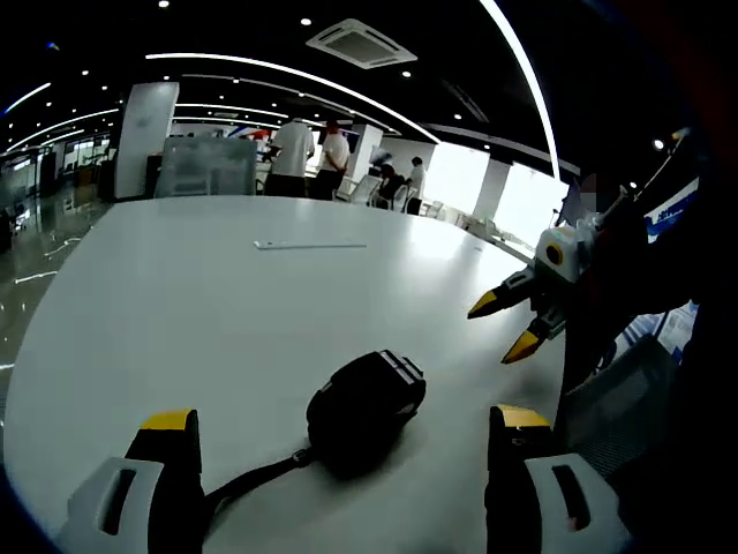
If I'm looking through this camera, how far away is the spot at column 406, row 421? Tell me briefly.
The spot at column 406, row 421 lies at roughly 19.4 centimeters from the camera.

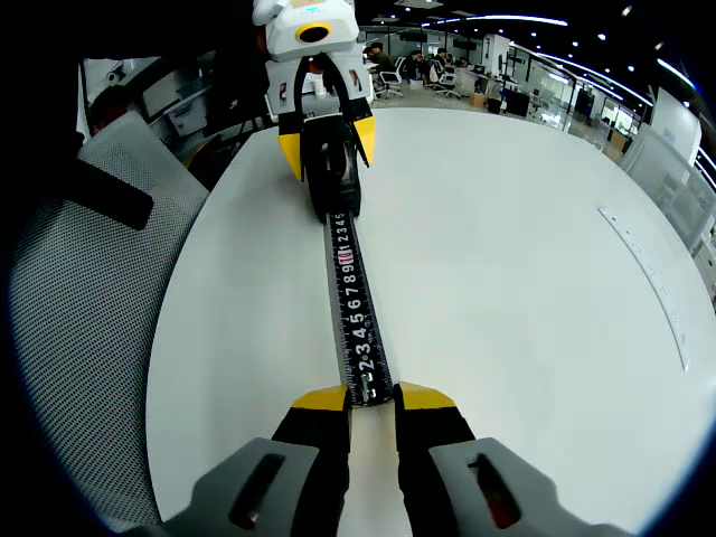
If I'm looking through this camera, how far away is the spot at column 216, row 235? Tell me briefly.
The spot at column 216, row 235 lies at roughly 21.9 centimeters from the camera.

